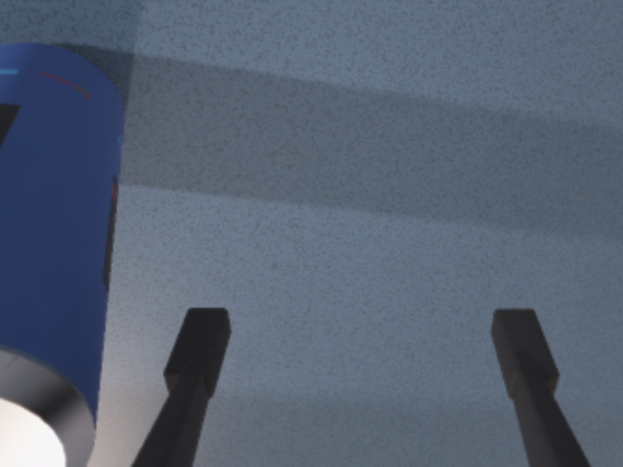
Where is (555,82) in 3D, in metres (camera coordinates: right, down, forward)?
(0.120, -0.074, 0.237)

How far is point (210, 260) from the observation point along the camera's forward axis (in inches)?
9.83

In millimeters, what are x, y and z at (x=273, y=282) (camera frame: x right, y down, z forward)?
(-18, 22, 269)

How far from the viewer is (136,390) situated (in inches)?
11.36

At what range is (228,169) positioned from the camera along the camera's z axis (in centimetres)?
22.2

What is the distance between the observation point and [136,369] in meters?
0.280

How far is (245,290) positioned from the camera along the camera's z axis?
267 millimetres

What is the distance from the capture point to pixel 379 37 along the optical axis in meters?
0.201

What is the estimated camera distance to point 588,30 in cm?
22.4

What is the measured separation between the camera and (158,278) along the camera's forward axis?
249 mm

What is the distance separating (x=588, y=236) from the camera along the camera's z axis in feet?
1.037
